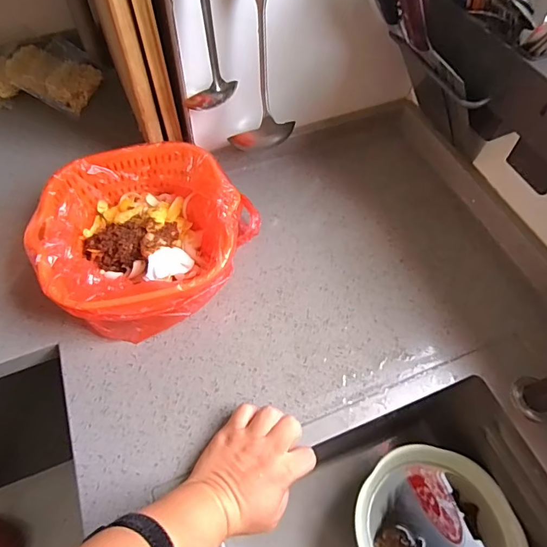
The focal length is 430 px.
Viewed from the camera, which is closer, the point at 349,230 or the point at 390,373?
the point at 390,373

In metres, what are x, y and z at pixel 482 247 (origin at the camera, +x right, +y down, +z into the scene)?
(0.283, -0.040, 0.614)

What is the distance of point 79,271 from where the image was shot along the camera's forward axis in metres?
0.483

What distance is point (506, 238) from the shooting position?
608mm

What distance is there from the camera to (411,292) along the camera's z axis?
57.4cm

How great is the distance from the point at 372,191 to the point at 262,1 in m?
0.333

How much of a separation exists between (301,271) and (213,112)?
0.243m

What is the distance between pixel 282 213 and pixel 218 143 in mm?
136

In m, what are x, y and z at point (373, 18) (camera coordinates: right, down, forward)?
(0.130, -0.335, 0.537)

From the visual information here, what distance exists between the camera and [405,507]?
62.0cm

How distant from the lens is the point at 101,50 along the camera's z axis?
0.713m

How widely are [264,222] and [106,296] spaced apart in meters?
0.248

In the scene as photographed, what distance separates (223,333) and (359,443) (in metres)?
0.281

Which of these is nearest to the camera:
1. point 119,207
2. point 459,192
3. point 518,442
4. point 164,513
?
point 164,513

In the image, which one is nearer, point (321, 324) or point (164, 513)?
point (164, 513)

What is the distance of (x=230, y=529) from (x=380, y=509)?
264 mm

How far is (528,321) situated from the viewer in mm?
569

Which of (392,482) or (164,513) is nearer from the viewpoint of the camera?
(164,513)

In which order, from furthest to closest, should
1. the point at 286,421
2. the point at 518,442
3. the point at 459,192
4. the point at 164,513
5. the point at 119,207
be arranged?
the point at 459,192, the point at 119,207, the point at 518,442, the point at 286,421, the point at 164,513

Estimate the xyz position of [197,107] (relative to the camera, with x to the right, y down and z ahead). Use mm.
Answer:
(-94, -204, 498)

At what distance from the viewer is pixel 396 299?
22.42 inches

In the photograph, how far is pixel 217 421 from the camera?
19.24 inches

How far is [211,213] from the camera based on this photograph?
511mm
